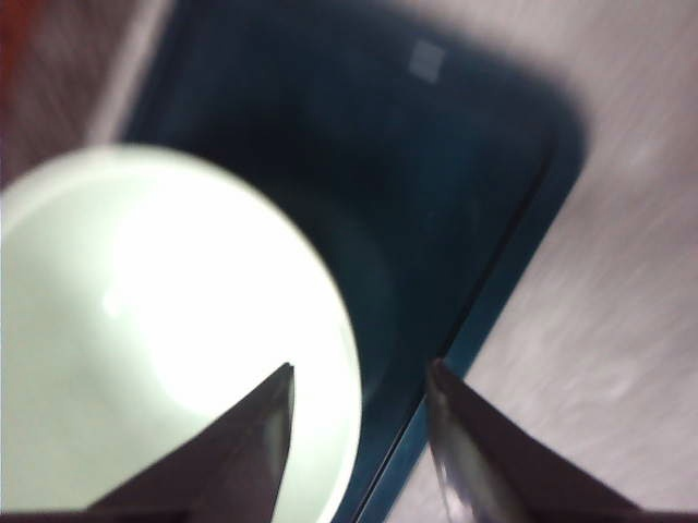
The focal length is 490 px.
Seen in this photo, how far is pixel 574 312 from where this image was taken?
0.185 m

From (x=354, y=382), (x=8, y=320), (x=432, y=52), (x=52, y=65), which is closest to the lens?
(x=354, y=382)

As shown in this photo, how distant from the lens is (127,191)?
14.8 centimetres

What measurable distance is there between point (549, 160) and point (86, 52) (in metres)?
0.186

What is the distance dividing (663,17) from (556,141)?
0.057 metres

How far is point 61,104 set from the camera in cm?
20.4

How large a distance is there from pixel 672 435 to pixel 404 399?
10.0 centimetres

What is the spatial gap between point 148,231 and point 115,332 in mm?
46

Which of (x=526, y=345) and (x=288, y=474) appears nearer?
(x=288, y=474)

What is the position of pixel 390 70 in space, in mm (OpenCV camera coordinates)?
(12, -70, 183)

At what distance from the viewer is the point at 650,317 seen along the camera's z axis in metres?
0.182

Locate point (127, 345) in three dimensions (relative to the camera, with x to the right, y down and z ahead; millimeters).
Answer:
(-88, 33, 189)

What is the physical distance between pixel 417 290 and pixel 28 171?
0.552 feet

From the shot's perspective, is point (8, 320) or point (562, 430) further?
point (562, 430)

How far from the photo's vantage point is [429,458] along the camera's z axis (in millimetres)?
197

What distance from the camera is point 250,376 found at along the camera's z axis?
0.640ft

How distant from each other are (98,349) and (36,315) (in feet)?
0.091

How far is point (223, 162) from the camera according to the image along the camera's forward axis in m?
0.196

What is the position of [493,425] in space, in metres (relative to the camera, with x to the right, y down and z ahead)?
(0.025, 0.030, 0.091)

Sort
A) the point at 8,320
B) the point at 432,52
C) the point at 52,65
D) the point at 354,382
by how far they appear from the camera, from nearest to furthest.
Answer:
the point at 354,382
the point at 8,320
the point at 432,52
the point at 52,65

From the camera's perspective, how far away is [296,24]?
185 millimetres

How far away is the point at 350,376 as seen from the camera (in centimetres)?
13.5
